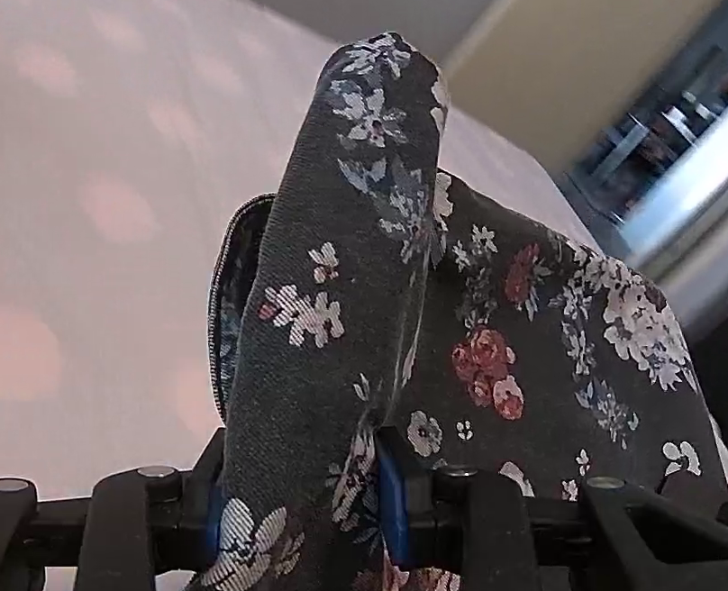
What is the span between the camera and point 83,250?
18.22 inches

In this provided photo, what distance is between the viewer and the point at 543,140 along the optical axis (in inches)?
96.12

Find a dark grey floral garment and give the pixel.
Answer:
(370, 274)

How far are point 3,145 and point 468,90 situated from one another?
1.91 metres

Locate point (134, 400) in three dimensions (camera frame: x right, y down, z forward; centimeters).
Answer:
(-14.6, 6.8, 40.9)

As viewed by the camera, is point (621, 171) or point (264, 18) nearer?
point (264, 18)

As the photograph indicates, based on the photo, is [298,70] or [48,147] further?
[298,70]

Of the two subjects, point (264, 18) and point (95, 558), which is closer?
point (95, 558)

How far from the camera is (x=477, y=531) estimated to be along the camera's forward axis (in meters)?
0.09

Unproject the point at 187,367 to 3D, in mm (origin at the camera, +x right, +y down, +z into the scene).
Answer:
(-123, 51, 458)

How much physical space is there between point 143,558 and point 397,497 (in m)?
0.04

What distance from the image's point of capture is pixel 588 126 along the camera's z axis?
8.105 ft

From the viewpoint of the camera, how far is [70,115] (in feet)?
1.81

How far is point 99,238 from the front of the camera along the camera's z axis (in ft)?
1.58

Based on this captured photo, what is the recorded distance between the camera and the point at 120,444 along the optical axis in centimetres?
38.1

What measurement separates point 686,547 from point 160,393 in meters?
0.39

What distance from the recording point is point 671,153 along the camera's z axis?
13.150ft

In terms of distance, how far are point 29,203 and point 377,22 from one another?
1.72 metres
